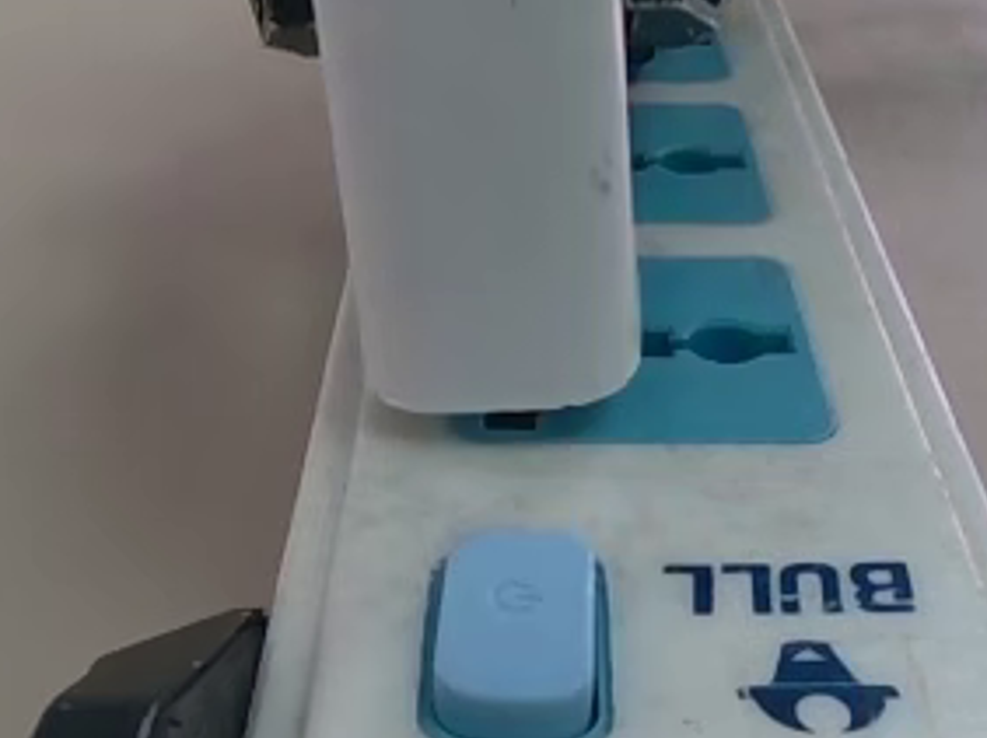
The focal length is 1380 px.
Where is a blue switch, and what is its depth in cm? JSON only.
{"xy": [505, 645], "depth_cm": 9.4}
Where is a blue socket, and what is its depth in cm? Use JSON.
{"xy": [743, 372], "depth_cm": 12.4}
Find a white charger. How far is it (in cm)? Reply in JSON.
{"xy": [463, 57], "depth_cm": 9.6}
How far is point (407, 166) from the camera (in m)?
0.101
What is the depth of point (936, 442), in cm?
11.8
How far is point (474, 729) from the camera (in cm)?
9.0
